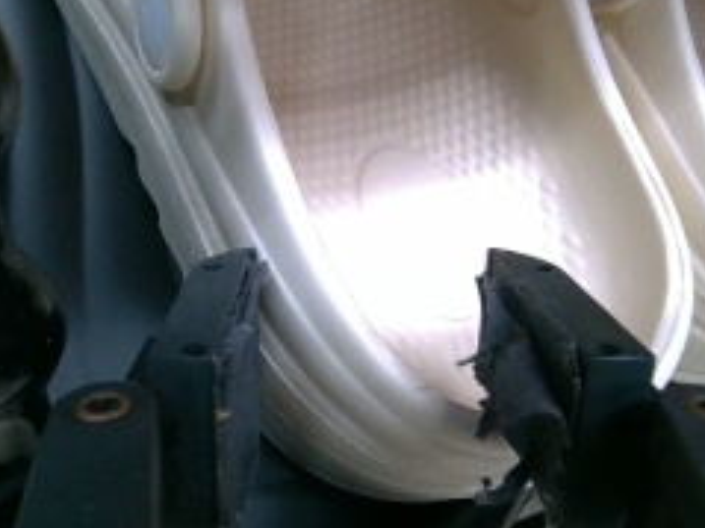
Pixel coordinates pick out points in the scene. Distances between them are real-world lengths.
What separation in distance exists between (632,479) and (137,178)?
0.400 feet

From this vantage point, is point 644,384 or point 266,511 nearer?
point 644,384

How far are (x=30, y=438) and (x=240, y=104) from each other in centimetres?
6.7

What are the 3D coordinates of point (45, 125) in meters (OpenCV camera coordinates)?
(-0.074, -0.033, 0.150)

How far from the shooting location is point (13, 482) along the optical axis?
0.06m

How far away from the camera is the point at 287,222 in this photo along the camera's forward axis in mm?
101

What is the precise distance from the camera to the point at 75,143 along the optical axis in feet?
0.49

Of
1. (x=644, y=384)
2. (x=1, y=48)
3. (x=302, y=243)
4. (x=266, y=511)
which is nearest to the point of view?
(x=1, y=48)

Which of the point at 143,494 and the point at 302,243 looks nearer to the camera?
the point at 143,494

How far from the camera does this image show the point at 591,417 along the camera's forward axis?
0.07 metres

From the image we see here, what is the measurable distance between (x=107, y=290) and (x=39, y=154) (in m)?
0.04

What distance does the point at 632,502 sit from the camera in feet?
0.25

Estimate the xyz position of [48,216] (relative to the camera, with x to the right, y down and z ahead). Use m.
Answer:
(-0.068, -0.011, 0.139)

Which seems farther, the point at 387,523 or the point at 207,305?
the point at 387,523

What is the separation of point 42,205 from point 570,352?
0.383 feet

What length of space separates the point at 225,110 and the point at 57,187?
0.183ft

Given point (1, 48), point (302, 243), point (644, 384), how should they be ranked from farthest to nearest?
point (302, 243) → point (644, 384) → point (1, 48)

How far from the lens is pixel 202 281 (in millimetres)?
88

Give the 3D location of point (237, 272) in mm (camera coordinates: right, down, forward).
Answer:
(-16, 1, 90)

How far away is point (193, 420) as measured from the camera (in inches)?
2.81

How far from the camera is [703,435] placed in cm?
6.5

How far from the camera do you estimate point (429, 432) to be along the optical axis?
0.10 m

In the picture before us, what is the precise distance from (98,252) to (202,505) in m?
0.08
